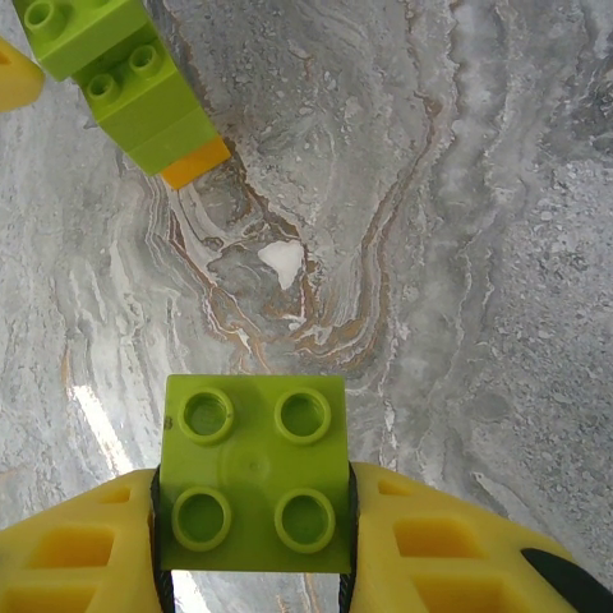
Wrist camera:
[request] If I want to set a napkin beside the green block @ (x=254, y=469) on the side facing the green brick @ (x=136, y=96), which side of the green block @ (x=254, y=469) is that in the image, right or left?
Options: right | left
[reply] left
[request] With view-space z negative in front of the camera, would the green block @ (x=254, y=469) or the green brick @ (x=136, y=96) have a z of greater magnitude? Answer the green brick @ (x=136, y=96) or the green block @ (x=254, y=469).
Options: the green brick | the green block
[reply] the green brick
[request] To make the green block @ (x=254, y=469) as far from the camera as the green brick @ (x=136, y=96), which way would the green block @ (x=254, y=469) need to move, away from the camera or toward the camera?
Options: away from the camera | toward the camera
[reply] away from the camera
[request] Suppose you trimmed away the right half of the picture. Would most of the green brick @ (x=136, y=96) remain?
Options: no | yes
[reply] yes
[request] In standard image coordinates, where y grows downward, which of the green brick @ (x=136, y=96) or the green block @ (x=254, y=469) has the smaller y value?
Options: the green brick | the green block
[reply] the green brick
